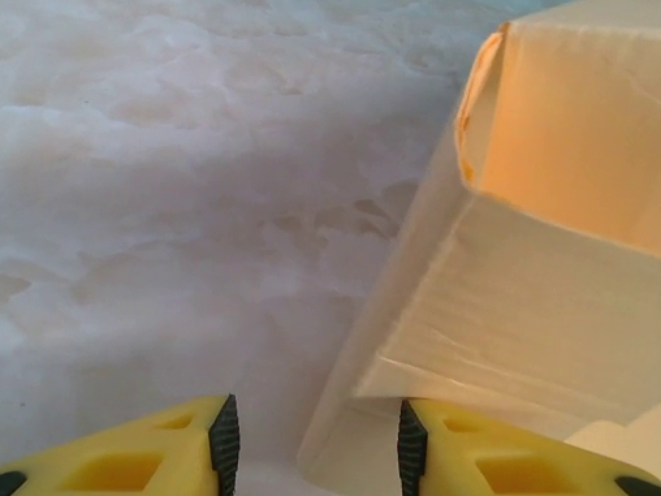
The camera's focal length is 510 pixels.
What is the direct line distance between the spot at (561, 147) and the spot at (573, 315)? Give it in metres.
0.027
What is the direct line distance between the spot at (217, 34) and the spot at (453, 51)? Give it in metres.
0.140
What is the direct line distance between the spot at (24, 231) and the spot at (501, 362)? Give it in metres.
0.152
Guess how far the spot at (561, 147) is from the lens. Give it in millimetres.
82
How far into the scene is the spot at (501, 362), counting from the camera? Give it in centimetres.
8.5
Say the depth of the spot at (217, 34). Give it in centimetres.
24.5
